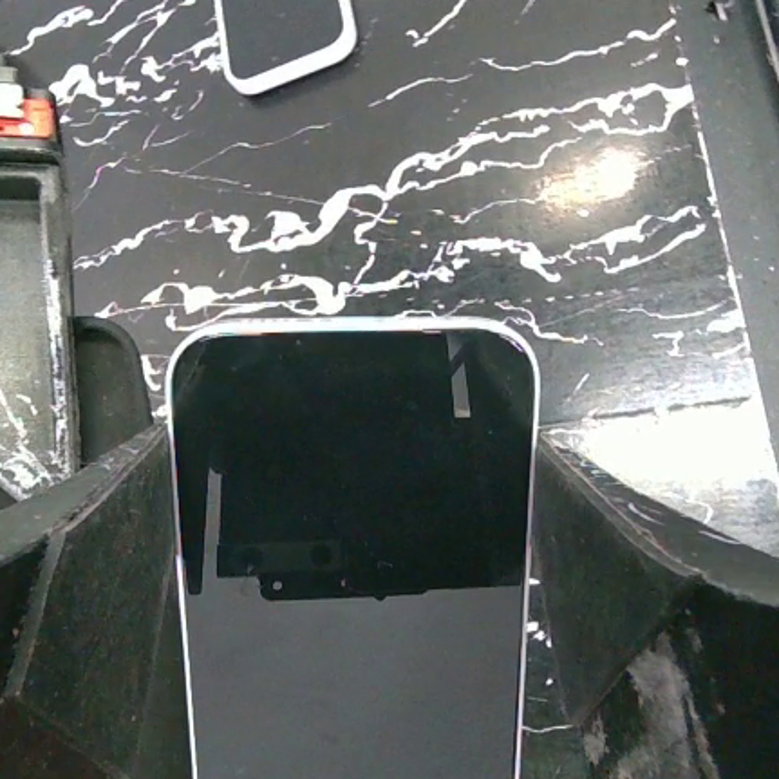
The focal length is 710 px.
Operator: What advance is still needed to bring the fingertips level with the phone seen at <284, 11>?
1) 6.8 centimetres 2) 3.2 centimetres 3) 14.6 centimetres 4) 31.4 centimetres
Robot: 4
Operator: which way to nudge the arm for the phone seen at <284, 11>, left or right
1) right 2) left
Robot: 2
